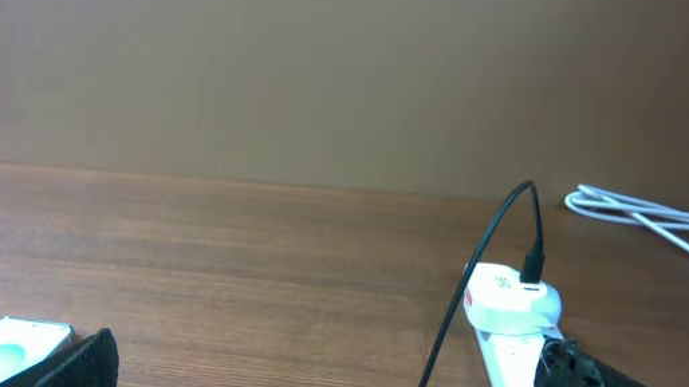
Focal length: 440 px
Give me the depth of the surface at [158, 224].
20.2 in
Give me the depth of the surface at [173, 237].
19.1 in
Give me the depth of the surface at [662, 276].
19.4 in
